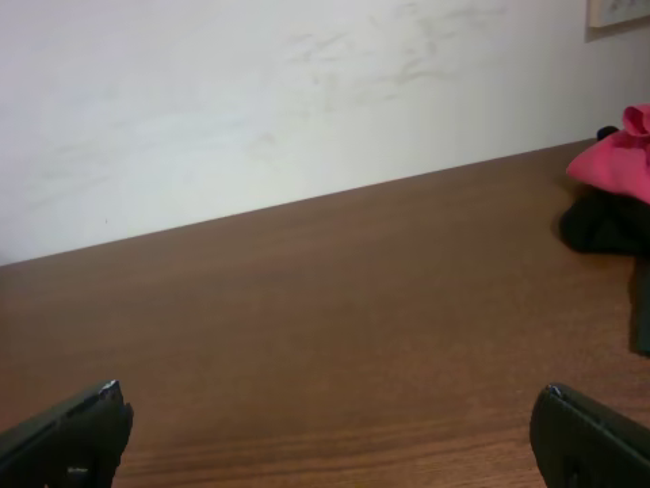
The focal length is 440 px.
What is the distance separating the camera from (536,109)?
581 millimetres

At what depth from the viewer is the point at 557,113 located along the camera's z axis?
1.919ft

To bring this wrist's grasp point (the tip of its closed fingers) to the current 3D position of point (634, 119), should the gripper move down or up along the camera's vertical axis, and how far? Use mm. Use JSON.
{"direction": "up", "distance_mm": 160}

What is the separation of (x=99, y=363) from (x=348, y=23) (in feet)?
1.517

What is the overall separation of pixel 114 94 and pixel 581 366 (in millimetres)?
585

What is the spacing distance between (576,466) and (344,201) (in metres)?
0.533

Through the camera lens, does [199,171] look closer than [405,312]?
No

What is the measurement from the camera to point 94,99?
22.19 inches

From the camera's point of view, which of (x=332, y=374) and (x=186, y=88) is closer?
(x=332, y=374)

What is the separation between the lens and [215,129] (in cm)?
58.5

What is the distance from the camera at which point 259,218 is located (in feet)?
2.023

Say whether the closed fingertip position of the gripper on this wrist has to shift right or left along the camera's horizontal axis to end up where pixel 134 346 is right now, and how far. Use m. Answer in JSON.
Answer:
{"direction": "left", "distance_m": 0.184}

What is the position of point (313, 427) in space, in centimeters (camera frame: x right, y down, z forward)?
(-0.8, 12.4, 29.8)

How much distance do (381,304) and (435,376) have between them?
95 millimetres

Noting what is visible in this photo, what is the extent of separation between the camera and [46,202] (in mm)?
632

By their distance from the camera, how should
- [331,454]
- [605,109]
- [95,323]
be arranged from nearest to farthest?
[331,454], [95,323], [605,109]

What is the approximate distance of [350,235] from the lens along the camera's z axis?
1.691 feet

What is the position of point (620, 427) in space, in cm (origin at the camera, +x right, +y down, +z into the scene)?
(4.8, 3.0, 7.0)

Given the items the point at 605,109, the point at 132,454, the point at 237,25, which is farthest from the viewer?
the point at 605,109

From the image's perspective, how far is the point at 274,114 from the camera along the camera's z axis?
578 millimetres

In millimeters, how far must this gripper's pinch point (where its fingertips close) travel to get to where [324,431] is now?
217

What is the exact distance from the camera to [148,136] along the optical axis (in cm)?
58.9

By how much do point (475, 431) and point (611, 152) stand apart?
1.119 ft

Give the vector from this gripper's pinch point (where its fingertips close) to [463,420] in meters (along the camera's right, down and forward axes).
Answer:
(0.087, 0.077, 0.181)

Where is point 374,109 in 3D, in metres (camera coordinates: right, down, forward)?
(0.065, -0.177, 0.578)

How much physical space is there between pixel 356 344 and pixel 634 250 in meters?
0.249

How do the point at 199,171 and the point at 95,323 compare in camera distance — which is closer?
the point at 95,323
